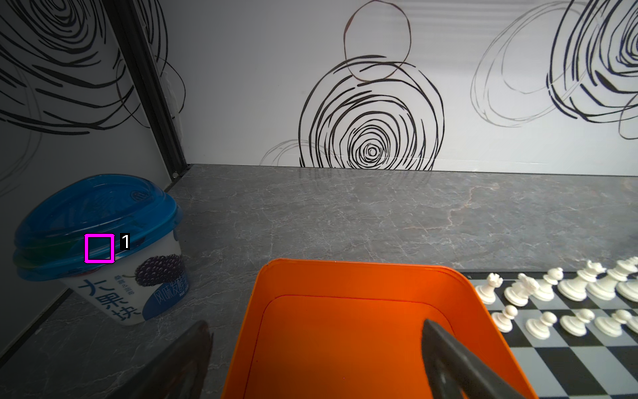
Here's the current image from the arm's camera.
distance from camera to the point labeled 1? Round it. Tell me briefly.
The camera is separated from the point labeled 1 by 6 inches.
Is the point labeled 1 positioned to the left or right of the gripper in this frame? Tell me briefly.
Aligning the TCP with the point labeled 1 requires a shift to the left.
